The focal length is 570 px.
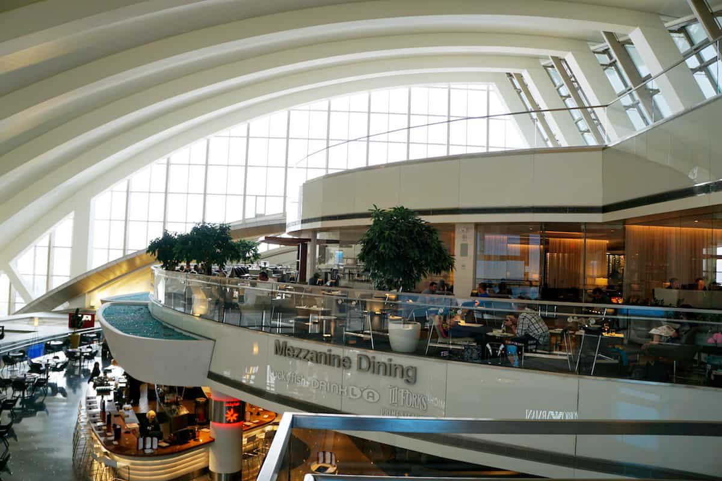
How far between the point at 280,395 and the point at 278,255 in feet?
98.3

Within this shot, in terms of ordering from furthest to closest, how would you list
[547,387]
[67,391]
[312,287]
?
[67,391], [312,287], [547,387]

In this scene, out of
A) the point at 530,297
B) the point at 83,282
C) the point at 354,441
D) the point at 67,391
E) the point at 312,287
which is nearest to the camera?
the point at 354,441

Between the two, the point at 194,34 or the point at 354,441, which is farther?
the point at 194,34

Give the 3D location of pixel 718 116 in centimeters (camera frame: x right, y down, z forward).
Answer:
(607, -211, 970)

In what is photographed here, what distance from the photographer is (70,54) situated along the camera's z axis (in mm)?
18297

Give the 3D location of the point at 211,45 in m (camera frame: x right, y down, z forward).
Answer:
(-4.99, -6.50, 19.05)

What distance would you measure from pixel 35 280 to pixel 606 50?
3580cm

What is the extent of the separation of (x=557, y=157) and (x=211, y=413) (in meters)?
11.0

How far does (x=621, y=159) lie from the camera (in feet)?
42.3

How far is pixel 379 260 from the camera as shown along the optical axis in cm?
1091

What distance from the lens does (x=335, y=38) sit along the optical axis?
23.7 metres

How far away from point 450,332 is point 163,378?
720cm

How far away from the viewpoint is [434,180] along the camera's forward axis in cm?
1577

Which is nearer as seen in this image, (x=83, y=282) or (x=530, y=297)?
(x=530, y=297)

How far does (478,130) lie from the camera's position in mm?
15250

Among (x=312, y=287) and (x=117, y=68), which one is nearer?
(x=312, y=287)

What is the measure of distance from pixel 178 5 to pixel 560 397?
13432 mm

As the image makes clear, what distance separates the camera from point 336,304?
984cm

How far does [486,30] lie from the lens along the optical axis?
2291cm

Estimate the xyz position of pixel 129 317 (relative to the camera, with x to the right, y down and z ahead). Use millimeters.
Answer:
(-7037, 2352, 17359)

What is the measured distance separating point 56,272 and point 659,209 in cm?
3680

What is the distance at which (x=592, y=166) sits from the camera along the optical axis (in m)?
13.7
